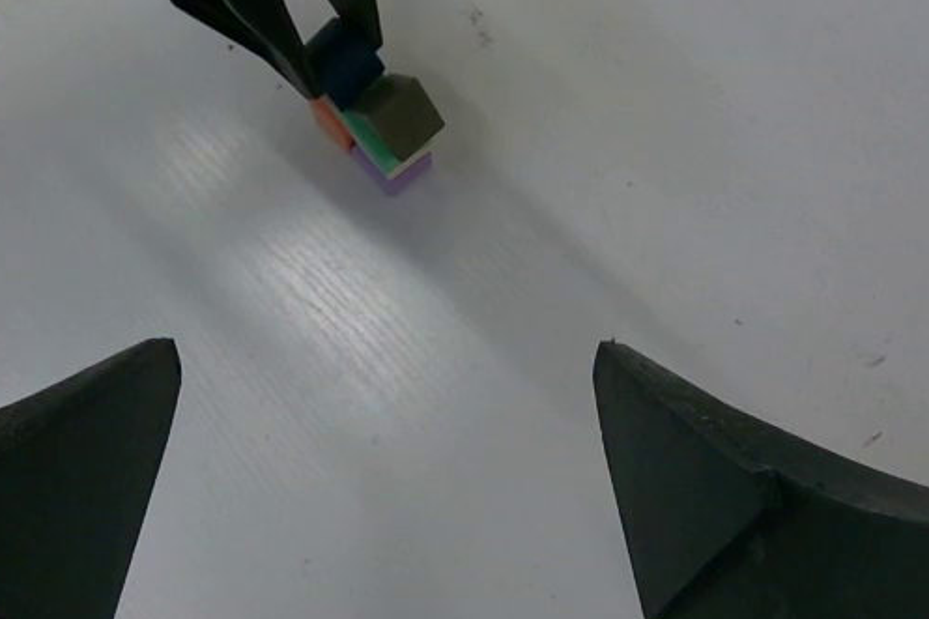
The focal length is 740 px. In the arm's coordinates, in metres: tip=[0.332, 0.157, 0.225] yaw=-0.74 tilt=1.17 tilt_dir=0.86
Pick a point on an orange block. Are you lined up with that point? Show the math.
Orange block: at (326, 115)
Going straight down, the gripper lands at: (424, 432)
Error right in the image ≈ -0.049 m
Error up in the image ≈ 0.154 m
Image right, in the arm's axes = (cos(yaw), sin(yaw)) = (cos(-0.74), sin(-0.74)) = (0.738, -0.674)
Image up, in the arm's axes = (-sin(yaw), cos(yaw)) = (0.674, 0.738)
Move = error right × image right + error up × image up = -0.049 × (0.738, -0.674) + 0.154 × (0.674, 0.738) = (0.068, 0.147) m
Goal = tip + move = (0.332, 0.157) + (0.068, 0.147) = (0.400, 0.304) m
Length of the move = √(0.068² + 0.147²) = 0.162 m
Lined up (within 0.02 m)? 0.162 ≥ 0.02, so no
